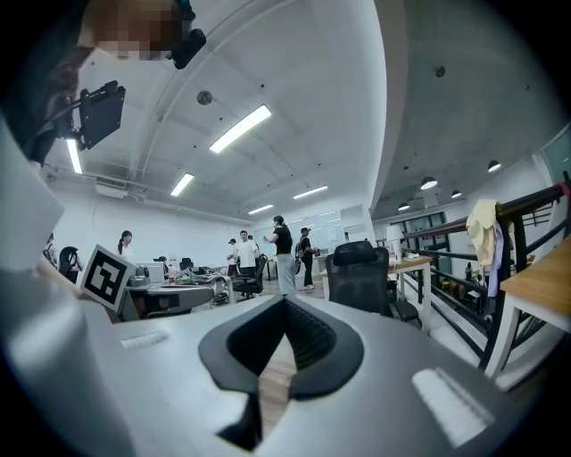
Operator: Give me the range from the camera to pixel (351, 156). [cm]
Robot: Around 372.7 cm.
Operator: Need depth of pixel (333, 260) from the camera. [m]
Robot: Estimated at 1.053 m.
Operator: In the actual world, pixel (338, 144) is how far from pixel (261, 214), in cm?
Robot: ~424.2 cm
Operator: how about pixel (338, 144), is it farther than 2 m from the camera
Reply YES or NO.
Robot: YES
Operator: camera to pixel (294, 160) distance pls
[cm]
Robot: Its depth is about 389.1 cm.
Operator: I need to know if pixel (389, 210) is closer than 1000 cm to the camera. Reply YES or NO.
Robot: YES
